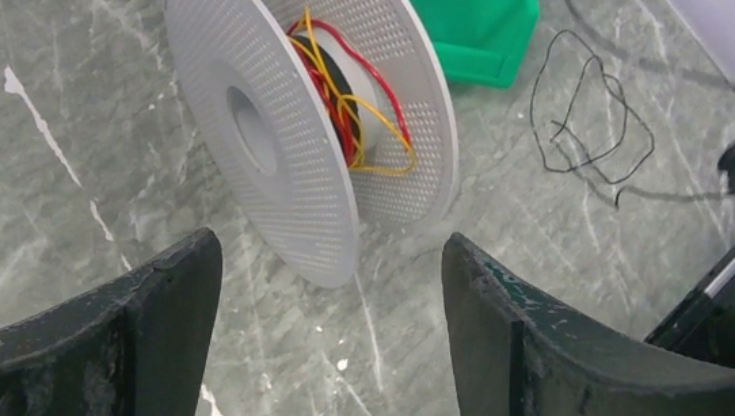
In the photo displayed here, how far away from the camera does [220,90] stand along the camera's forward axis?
33.5cm

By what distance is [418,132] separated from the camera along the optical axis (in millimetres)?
303

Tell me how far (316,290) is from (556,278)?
20.2cm

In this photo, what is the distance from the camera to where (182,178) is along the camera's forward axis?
40.9 cm

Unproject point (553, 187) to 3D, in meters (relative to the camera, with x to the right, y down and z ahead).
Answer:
(0.162, -0.018, 0.510)

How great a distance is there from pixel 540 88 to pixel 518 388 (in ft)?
1.619

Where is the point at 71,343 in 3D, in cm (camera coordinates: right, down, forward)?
(-3.9, 1.8, 7.8)

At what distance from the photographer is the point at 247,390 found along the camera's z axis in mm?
385

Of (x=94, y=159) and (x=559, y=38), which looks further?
(x=559, y=38)

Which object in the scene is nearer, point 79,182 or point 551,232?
point 79,182

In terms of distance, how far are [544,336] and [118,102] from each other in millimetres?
395

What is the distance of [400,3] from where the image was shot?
0.263 metres

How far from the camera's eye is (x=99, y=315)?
0.294 ft

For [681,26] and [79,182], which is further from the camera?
[681,26]

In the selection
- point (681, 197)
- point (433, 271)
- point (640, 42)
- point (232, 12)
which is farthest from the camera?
point (640, 42)

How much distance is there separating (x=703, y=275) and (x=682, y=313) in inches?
1.92

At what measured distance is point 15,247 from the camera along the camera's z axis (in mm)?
364

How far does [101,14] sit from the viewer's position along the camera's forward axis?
42.2 cm

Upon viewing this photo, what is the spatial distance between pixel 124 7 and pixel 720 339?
0.547 metres

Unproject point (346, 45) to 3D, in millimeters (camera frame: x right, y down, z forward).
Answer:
(-11, -89, 313)

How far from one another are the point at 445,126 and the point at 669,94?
41.5cm

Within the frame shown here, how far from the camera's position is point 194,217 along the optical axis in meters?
0.405

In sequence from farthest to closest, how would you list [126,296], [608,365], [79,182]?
[79,182] → [126,296] → [608,365]
